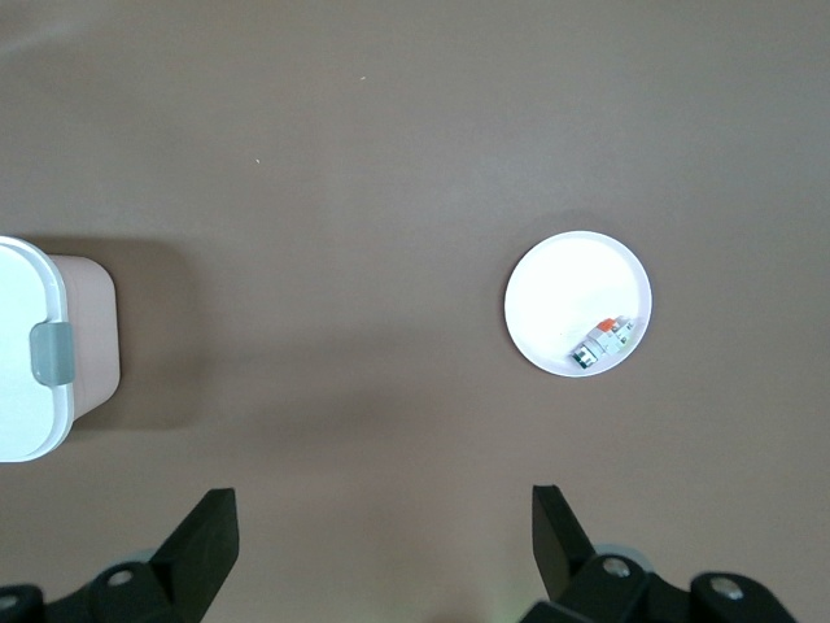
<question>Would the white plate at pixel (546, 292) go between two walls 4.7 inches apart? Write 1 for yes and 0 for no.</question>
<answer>0</answer>
